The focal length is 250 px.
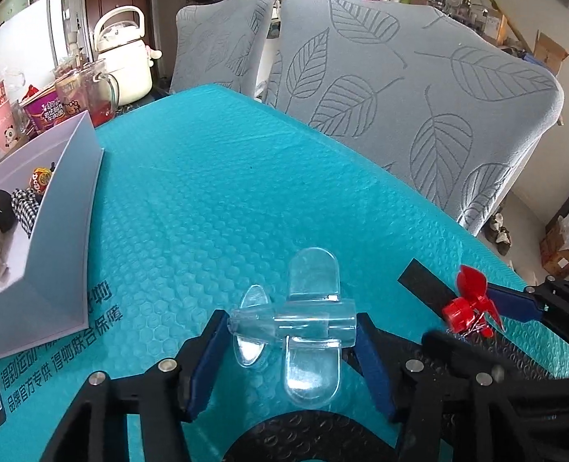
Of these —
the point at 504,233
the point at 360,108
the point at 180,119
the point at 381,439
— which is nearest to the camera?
the point at 381,439

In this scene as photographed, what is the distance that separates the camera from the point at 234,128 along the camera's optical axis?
235 mm

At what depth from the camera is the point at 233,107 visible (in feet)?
0.862

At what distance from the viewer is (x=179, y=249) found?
0.147m

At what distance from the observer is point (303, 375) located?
0.326 feet

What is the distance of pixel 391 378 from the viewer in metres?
0.066

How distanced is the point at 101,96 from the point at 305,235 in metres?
0.346

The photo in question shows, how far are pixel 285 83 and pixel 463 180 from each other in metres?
0.301

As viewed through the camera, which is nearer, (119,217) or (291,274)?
(291,274)

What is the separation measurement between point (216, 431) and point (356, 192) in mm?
177

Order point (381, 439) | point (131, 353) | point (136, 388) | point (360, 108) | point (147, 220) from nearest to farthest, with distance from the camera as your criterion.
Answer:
point (136, 388)
point (381, 439)
point (131, 353)
point (147, 220)
point (360, 108)

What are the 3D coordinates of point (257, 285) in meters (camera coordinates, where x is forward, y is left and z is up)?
(0.134, 0.015, -0.029)

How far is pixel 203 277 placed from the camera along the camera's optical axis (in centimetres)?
13.6

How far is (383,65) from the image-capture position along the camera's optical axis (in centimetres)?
27.8

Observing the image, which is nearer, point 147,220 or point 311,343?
point 311,343

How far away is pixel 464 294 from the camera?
11.8cm

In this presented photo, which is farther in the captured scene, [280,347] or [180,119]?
[180,119]

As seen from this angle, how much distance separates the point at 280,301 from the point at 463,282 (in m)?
0.107

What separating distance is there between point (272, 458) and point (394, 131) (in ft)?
1.160

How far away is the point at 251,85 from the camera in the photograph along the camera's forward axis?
525 millimetres

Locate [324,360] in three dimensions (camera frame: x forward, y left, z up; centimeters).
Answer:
(10.2, -1.8, -5.8)

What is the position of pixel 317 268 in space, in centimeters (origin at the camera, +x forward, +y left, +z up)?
(12.8, -1.7, -1.9)

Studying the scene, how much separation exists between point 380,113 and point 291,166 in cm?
19.3
